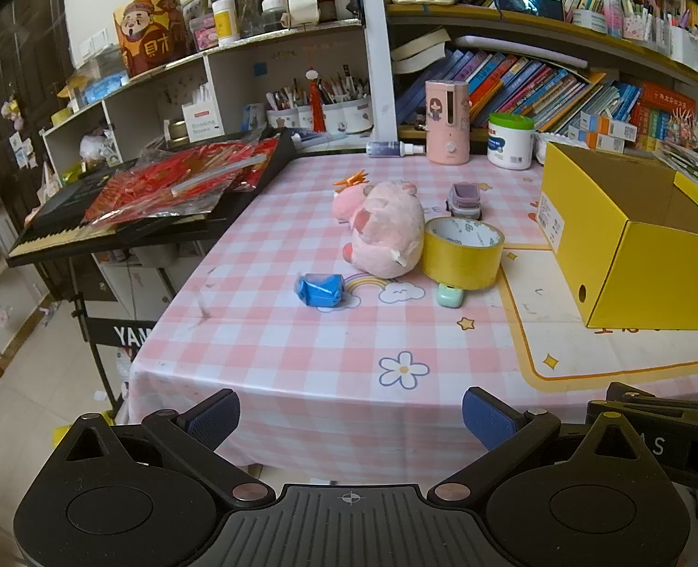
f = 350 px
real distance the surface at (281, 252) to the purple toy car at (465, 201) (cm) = 24.4
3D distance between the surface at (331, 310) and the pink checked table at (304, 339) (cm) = 4.3
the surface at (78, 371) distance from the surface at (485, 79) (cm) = 203.3
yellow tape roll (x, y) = (462, 252)
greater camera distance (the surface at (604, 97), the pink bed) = Not in this picture
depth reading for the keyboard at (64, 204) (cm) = 75.3
